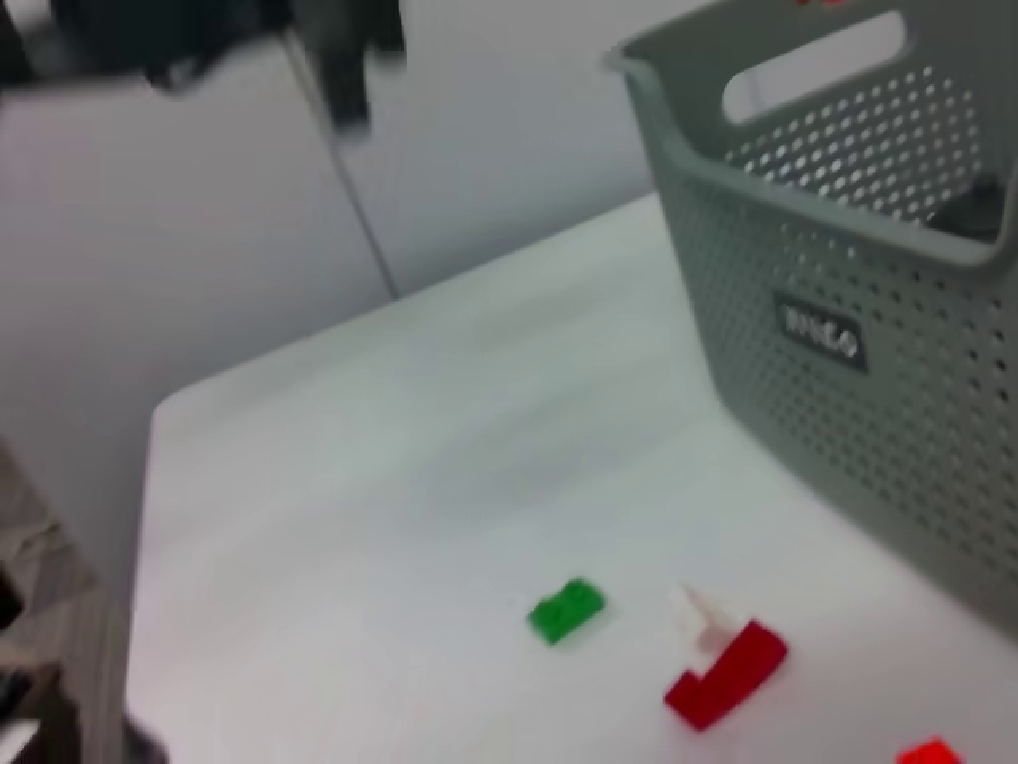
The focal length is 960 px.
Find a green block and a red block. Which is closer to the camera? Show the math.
Green block: at (560, 613), depth ≈ 40.9 cm
Red block: at (757, 651), depth ≈ 35.6 cm
Depths: 35.6 < 40.9
Answer: red block
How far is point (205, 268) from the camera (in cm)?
80.6
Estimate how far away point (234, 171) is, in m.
0.78
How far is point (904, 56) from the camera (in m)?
0.52
